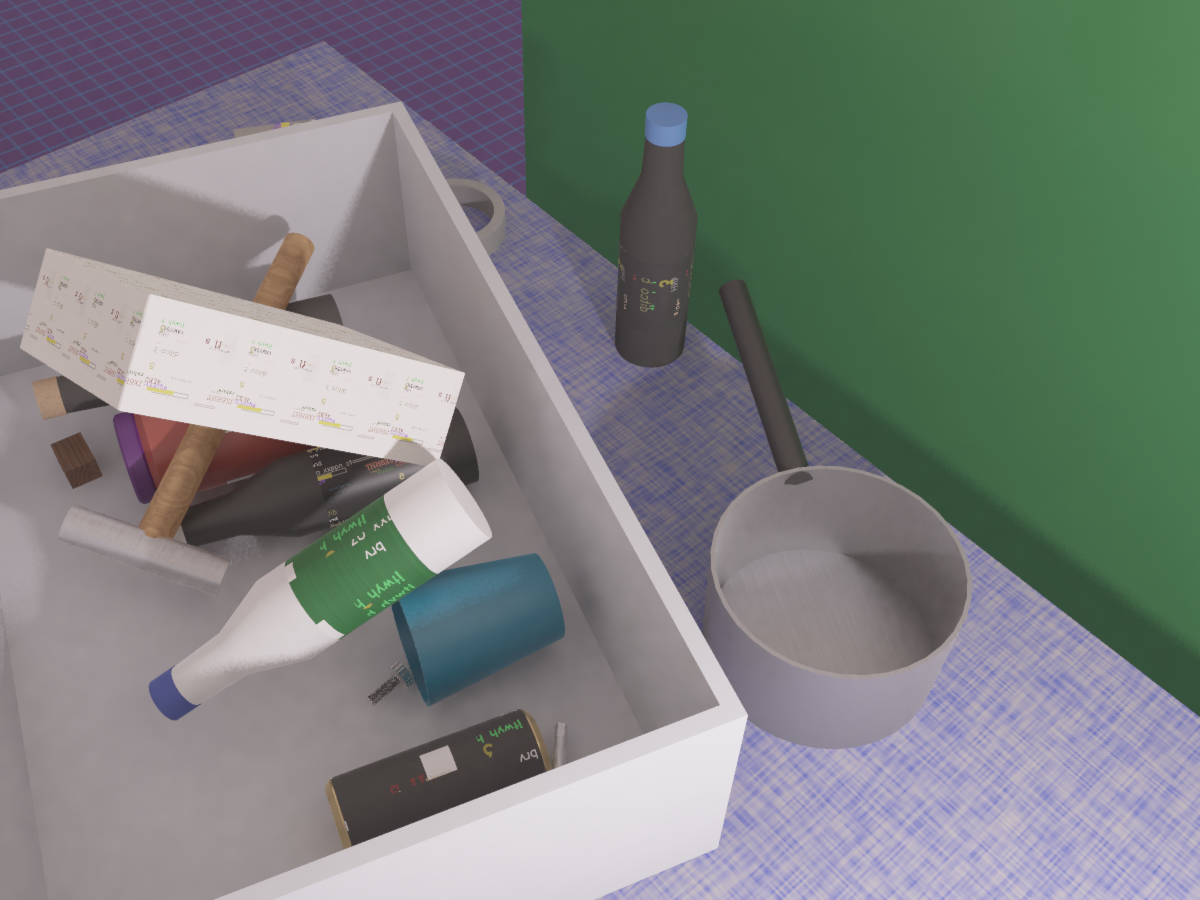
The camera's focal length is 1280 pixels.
The distance from the camera to the can at (436,776) comes out to 30.6 inches.
Looking through the camera, the cup at (477,622) is about 32.3 inches away.
The range from the camera to the bottle at (333,586) is 30.6 inches.
distance from the can at (436,776) to the bottle at (333,586) is roughly 5.2 inches
A string stretched from the cup at (477,622) to point (1135,246) would measure 25.4 inches.
